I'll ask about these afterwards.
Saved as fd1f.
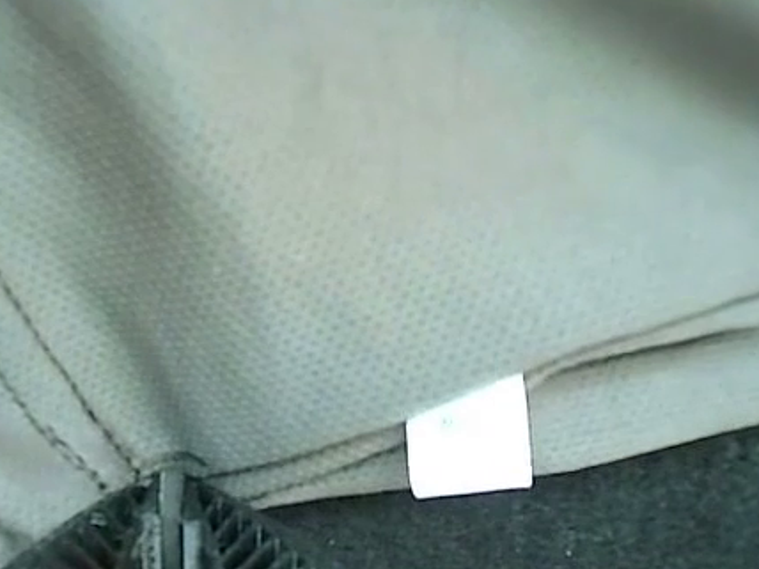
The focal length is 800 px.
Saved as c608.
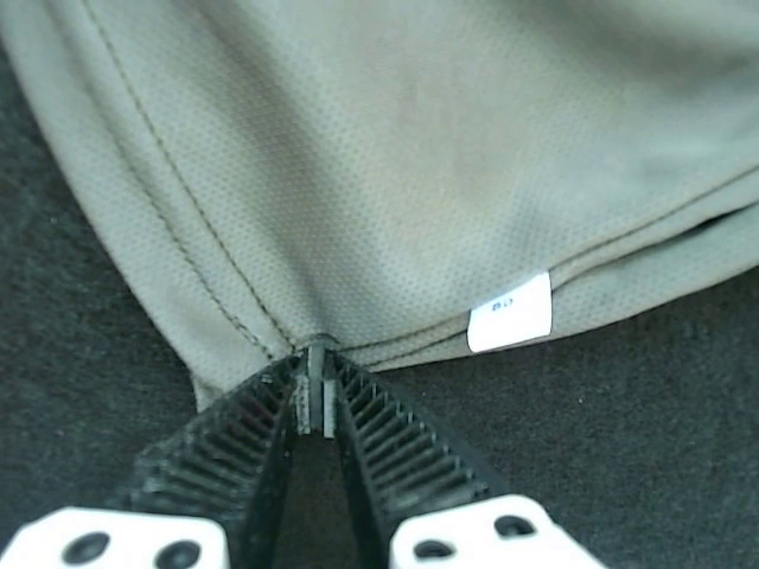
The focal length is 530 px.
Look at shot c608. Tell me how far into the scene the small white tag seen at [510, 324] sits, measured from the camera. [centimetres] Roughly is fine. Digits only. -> 16
